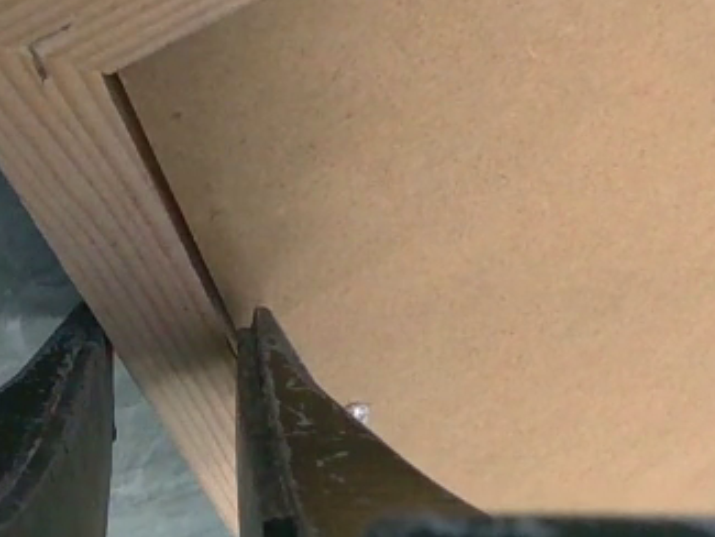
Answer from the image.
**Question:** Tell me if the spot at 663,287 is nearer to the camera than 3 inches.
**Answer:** no

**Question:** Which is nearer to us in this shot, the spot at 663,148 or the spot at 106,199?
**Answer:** the spot at 106,199

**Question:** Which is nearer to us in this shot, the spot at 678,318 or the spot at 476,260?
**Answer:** the spot at 476,260

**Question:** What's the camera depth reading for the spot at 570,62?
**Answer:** approximately 5.9 inches

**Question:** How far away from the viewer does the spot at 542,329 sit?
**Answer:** approximately 7.8 inches

